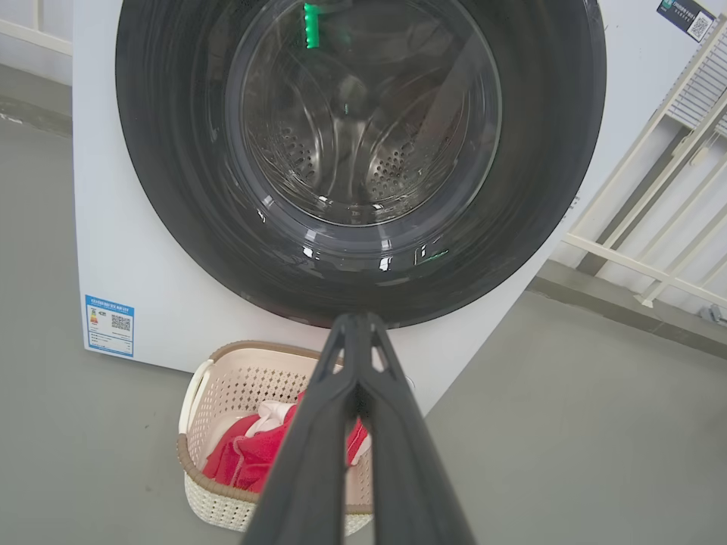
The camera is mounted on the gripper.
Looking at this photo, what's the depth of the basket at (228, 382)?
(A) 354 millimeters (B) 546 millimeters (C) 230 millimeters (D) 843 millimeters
(B) 546 millimeters
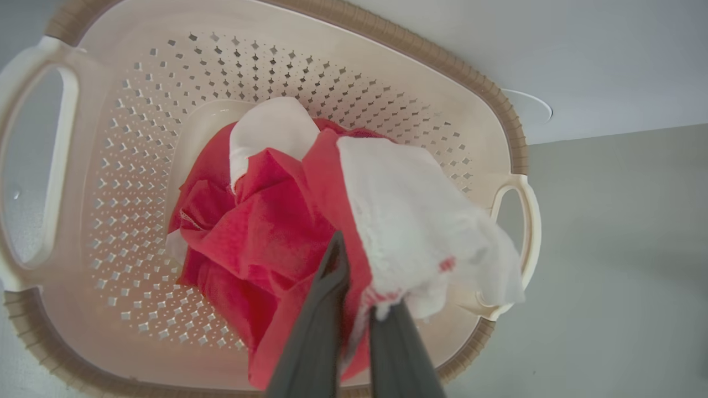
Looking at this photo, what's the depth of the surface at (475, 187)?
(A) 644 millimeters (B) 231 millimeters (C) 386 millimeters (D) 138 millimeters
(B) 231 millimeters
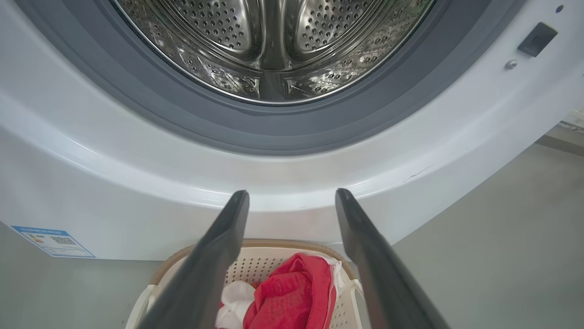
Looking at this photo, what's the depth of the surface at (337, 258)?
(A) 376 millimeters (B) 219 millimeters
(A) 376 millimeters
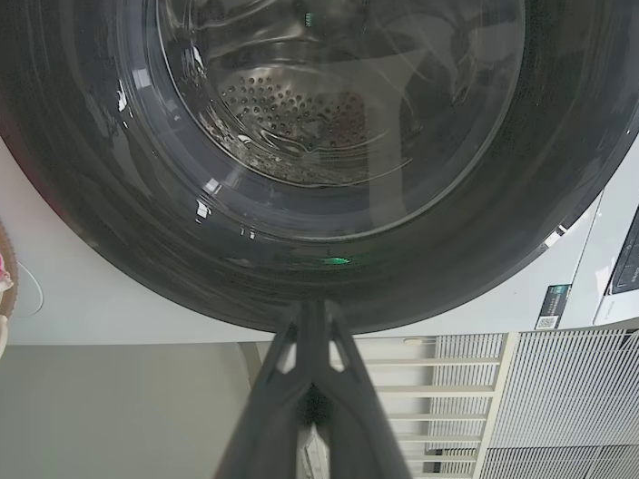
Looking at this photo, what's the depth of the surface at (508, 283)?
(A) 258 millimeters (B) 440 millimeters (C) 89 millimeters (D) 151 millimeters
(B) 440 millimeters
